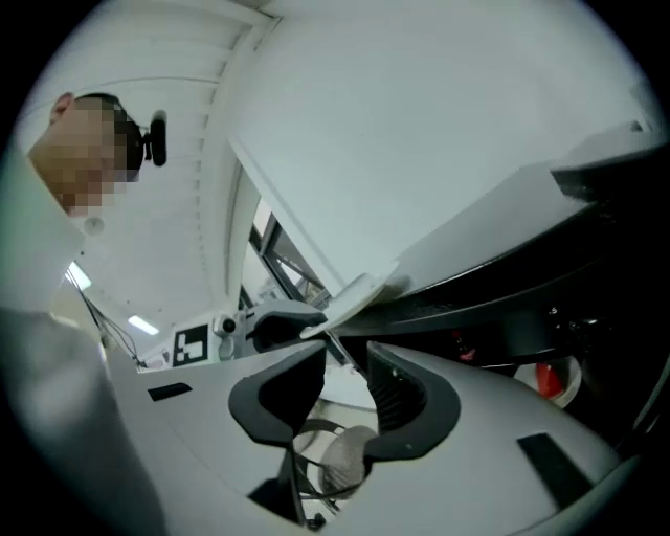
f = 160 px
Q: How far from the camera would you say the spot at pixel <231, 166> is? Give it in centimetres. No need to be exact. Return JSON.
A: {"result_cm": 117}
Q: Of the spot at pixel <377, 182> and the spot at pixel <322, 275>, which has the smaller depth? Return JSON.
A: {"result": "spot at pixel <377, 182>"}
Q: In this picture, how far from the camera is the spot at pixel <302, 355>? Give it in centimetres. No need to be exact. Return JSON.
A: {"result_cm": 8}
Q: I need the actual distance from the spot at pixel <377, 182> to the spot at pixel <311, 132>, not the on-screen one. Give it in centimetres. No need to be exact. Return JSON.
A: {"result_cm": 37}
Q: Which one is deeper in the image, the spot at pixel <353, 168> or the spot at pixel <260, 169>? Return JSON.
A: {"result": "spot at pixel <260, 169>"}
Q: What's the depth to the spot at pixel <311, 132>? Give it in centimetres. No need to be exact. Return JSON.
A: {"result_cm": 52}
